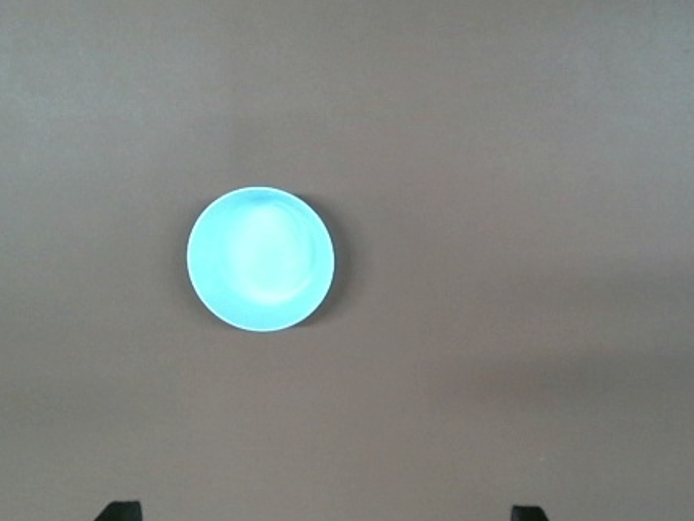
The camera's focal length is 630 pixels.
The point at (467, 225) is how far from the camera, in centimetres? It's roughly 55.5 cm from the lens.
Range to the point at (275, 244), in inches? I'd estimate 21.9 in.
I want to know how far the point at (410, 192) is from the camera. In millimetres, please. The camera is 552 mm from the point at (410, 192).
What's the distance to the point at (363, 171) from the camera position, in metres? It's roughly 0.550 m from the lens.
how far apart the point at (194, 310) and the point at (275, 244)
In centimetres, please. I get 9.7 cm.
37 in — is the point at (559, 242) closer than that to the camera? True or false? true
